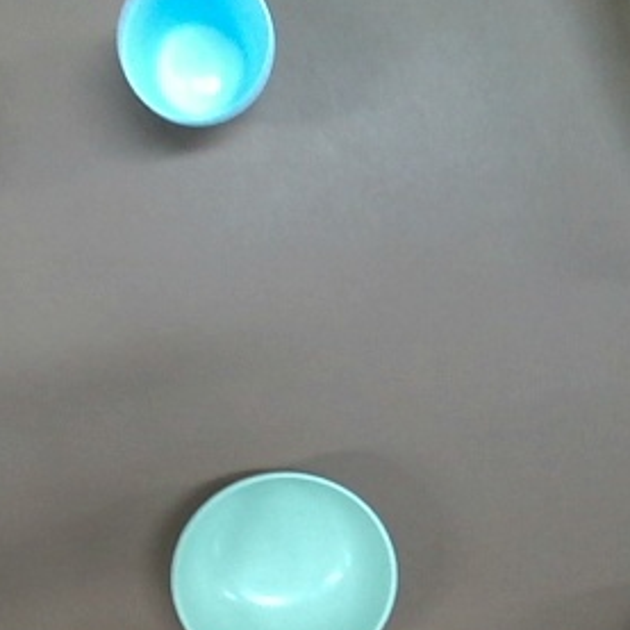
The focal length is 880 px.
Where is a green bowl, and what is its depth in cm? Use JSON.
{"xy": [285, 576], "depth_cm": 58.3}
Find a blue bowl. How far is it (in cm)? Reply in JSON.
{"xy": [194, 26], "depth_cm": 49.9}
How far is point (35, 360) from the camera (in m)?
0.56
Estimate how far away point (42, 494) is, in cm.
57.6
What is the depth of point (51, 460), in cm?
57.0
